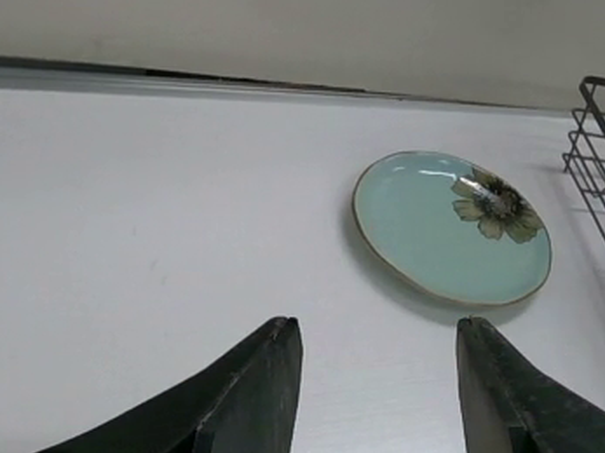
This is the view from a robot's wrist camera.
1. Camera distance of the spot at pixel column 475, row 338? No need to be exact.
5 in
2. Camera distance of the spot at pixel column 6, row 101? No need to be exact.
25 in
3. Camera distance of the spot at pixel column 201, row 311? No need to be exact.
21 in
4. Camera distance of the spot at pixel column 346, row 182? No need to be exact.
26 in
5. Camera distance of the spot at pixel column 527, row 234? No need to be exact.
26 in
